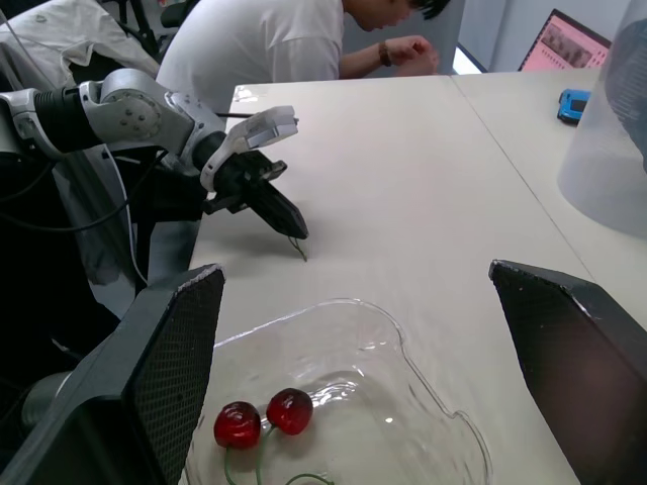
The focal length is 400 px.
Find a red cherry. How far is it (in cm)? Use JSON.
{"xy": [237, 428], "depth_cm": 25.8}
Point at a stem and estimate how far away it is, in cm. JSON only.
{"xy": [264, 440], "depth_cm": 27.5}
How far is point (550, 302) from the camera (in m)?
0.08
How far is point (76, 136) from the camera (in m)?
0.38
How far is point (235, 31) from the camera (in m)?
0.81
